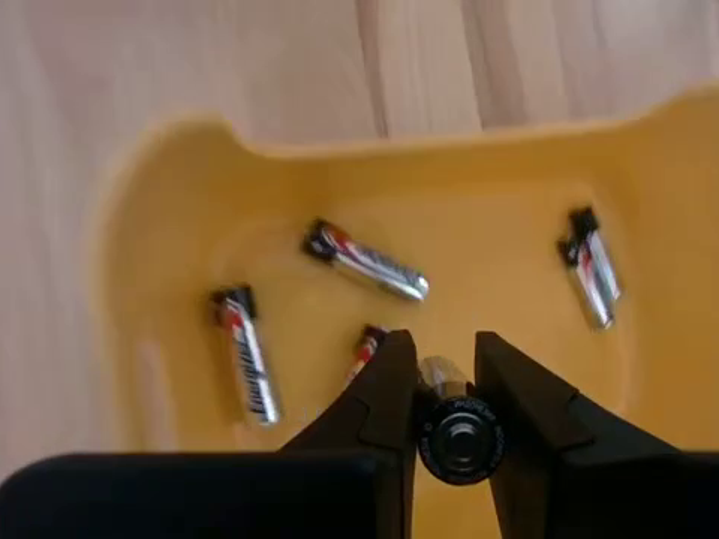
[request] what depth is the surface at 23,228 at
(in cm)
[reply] It's about 17.1 cm away.
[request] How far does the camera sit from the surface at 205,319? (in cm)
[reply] Roughly 18.1 cm from the viewpoint.
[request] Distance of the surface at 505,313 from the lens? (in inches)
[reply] It's roughly 8.1 in from the lens.
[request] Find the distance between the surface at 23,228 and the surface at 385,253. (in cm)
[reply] Around 12.5 cm.
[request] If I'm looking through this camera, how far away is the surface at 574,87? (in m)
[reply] Roughly 0.221 m.
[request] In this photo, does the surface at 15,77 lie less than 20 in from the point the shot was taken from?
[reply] yes
